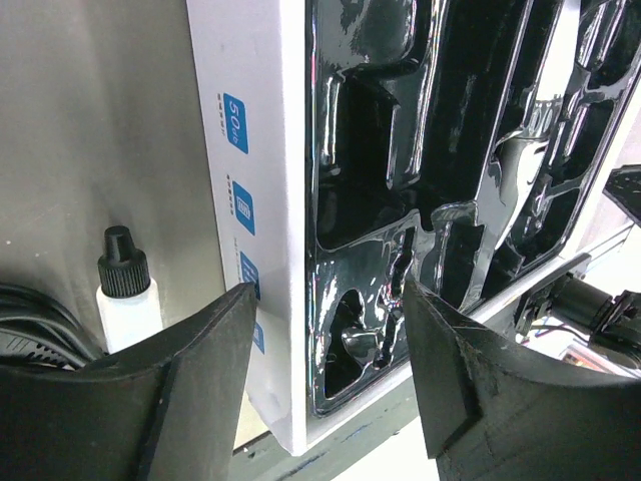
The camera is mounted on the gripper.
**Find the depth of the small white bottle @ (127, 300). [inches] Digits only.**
6

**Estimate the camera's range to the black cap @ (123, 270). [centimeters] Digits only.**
14

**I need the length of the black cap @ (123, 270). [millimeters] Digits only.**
26

